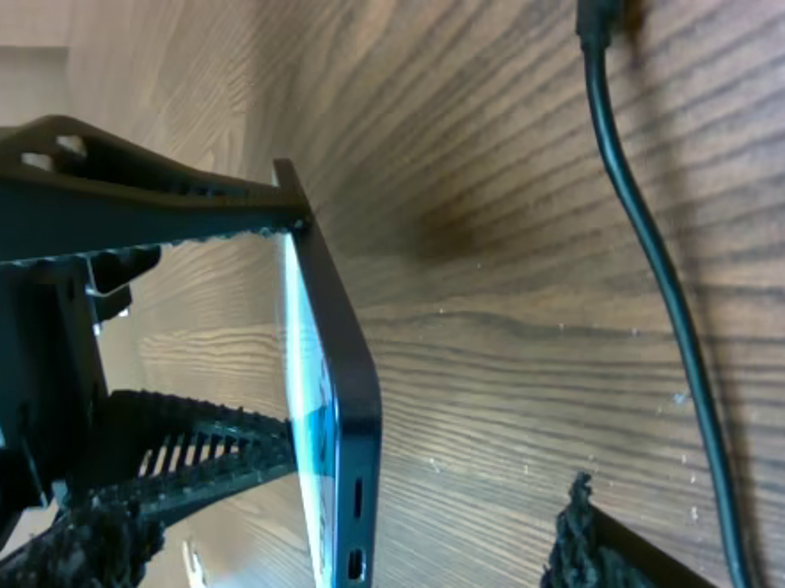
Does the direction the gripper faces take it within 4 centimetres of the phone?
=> yes
